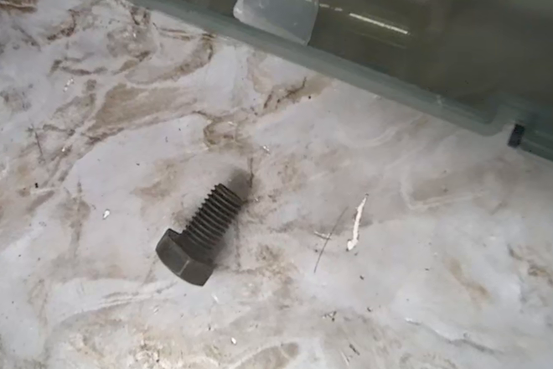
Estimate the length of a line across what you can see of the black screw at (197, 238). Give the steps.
True size ~ 3.5 cm
Edges: (174, 274), (230, 190)
Size in the image = sqrt((230 - 174)**2 + (274 - 190)**2) = 101 px
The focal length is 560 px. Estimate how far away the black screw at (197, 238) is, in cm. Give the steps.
Depth = focal length * true size / size in the image = 560 * 3.5 / 101 = 19.4 cm
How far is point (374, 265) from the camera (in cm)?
19.8
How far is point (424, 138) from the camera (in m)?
0.193
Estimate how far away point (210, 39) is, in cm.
22.8
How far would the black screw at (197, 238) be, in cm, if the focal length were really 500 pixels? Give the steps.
Depth = focal length * true size / size in the image = 500 * 3.5 / 101 = 17.3 cm
